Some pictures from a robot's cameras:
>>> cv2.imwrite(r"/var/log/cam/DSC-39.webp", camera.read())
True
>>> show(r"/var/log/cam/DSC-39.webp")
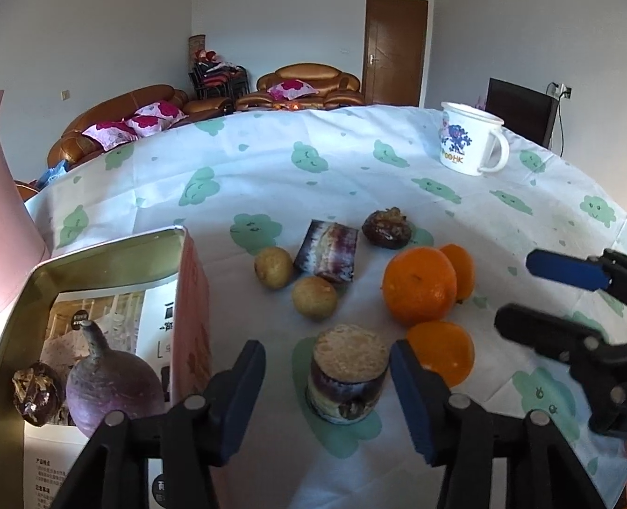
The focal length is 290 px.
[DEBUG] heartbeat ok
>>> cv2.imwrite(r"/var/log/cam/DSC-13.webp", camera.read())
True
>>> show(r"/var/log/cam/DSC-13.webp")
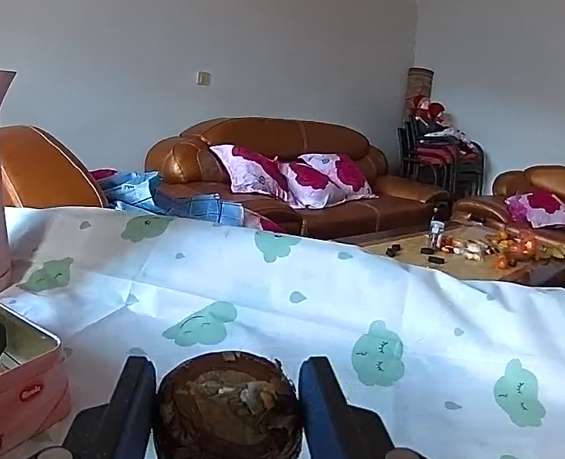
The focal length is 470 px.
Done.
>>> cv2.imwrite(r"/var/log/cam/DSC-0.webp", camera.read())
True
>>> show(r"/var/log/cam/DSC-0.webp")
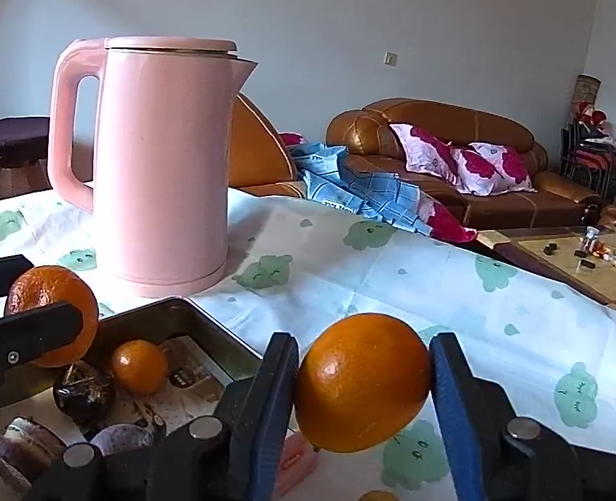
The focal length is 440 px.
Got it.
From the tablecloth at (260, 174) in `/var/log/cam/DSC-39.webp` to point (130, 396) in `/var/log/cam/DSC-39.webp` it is 28.8 cm.
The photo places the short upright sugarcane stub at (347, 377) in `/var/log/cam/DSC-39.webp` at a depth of 10.4 cm.
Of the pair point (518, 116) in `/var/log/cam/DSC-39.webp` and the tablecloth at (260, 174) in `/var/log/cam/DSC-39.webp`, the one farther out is point (518, 116) in `/var/log/cam/DSC-39.webp`.
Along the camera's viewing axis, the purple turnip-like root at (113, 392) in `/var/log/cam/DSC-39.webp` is 8.7 cm out.
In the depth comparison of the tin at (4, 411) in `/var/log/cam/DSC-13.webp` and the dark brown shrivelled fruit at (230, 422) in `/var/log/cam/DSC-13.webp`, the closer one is the dark brown shrivelled fruit.
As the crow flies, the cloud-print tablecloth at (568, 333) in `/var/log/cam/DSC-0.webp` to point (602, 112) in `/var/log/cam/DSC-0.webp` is 446.2 cm.
